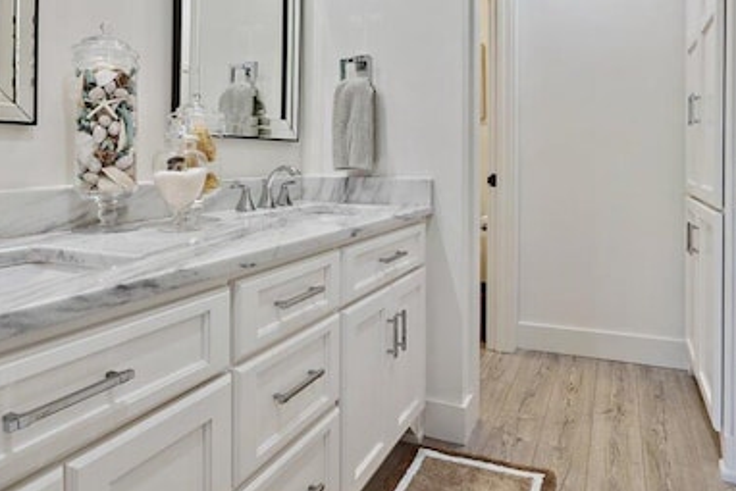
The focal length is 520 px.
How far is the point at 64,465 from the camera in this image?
789 millimetres

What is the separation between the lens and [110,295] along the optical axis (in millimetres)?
787

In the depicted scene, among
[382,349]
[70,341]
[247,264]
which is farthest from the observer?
[382,349]

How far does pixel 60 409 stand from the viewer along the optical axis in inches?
30.0

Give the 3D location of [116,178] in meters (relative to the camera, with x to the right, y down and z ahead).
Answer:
(-0.59, -0.17, 1.31)

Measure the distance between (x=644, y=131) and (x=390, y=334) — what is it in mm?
1832

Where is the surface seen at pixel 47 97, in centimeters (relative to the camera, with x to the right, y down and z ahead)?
(-75, -36, 129)

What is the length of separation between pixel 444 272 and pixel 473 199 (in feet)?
0.99

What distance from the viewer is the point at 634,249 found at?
2.64 meters

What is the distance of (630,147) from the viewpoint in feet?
8.46

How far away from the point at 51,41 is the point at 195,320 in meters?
0.82

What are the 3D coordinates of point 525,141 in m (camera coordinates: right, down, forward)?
(0.90, -0.60, 2.83)

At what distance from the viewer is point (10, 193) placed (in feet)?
4.00

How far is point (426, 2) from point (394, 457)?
1674 mm

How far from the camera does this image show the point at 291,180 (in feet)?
6.70

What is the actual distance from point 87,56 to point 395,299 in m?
1.08

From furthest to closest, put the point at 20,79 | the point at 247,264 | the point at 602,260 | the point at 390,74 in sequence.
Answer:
1. the point at 602,260
2. the point at 390,74
3. the point at 20,79
4. the point at 247,264

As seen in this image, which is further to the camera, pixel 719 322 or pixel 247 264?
pixel 719 322

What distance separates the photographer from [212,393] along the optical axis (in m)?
1.02

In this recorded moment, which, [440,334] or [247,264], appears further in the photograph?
[440,334]

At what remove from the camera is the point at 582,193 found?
2724 millimetres

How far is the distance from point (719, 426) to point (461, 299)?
0.99m

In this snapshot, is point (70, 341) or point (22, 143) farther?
point (22, 143)
